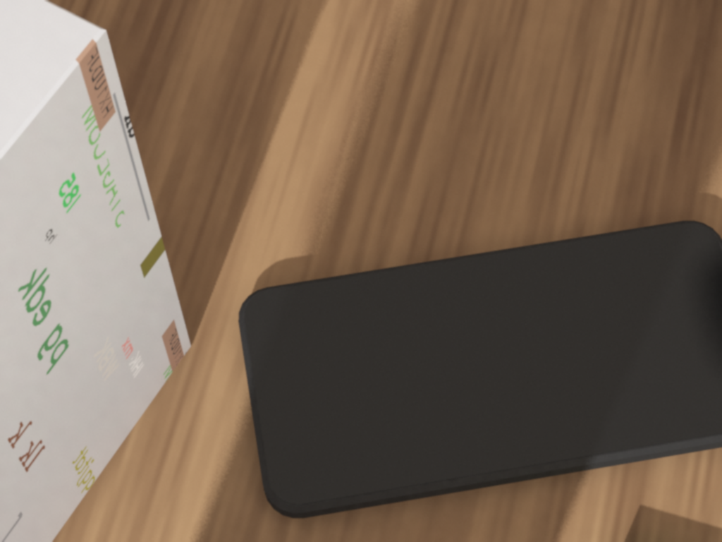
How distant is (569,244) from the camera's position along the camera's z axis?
19.42 inches

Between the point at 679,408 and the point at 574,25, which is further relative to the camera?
the point at 574,25

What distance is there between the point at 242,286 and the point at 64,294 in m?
0.116

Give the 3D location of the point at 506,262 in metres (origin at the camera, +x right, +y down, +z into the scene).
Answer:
(0.045, -0.003, 0.491)

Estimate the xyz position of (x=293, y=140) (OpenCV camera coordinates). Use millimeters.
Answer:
(-22, -43, 522)

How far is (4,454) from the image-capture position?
0.401 meters

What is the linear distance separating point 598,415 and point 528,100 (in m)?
0.117

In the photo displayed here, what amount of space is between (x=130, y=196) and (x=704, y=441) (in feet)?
0.607

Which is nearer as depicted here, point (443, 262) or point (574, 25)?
point (443, 262)

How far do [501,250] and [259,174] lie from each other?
0.276ft

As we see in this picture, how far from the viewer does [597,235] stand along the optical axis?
0.496m

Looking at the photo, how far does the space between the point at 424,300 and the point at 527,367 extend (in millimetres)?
38

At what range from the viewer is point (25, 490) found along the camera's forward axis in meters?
0.424

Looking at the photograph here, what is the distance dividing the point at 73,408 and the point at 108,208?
0.067 meters

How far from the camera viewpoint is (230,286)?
49.8cm

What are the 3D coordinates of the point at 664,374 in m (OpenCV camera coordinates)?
(0.090, 0.031, 0.473)

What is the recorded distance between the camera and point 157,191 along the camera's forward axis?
20.25 inches

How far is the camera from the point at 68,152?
35.4cm

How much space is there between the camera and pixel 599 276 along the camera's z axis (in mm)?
488

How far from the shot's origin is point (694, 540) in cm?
45.8
